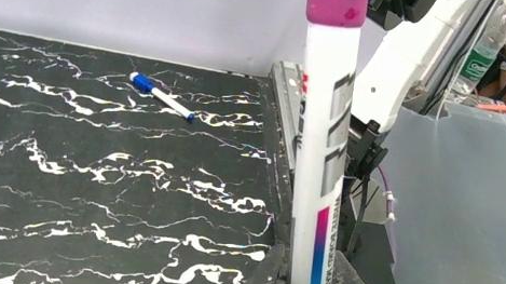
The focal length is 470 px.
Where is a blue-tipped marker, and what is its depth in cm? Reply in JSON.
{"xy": [142, 83], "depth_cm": 66.2}
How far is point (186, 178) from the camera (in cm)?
58.8
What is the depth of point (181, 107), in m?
0.663
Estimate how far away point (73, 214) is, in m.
0.502
